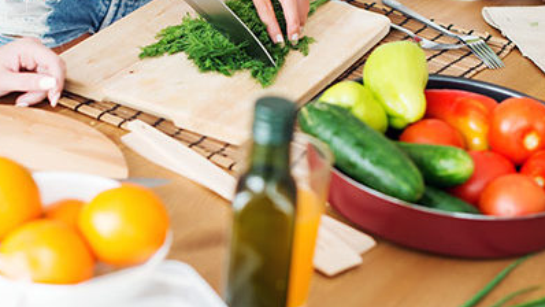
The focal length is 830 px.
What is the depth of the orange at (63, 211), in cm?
79.6
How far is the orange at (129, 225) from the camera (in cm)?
73.2
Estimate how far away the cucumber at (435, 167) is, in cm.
94.9
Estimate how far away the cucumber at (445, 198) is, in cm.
93.4
